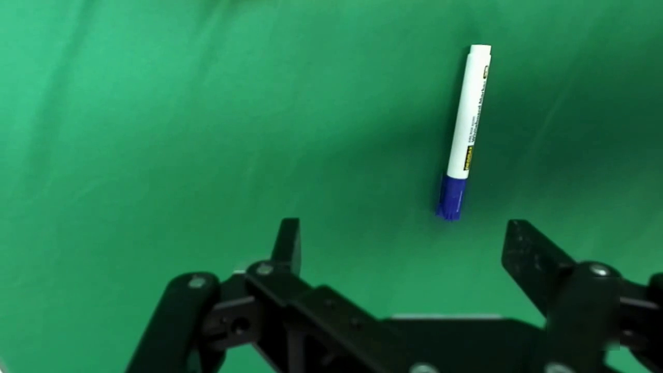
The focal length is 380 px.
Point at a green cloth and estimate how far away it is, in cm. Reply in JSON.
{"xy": [210, 117], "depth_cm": 27.4}
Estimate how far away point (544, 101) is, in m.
0.278
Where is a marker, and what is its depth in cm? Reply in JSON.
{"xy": [454, 180], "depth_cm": 28.4}
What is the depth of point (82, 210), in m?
0.296
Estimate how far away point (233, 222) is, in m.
0.306
